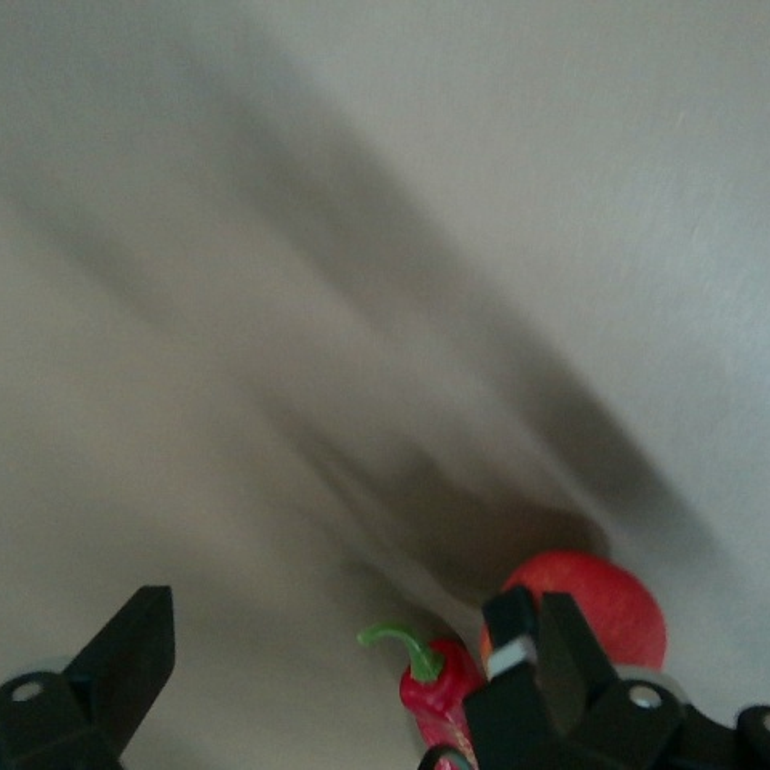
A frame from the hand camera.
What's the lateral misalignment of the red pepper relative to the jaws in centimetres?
3.3 cm right.
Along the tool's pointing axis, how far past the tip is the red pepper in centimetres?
Approx. 12.8 cm.
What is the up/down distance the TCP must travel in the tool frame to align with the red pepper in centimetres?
8.6 cm down.
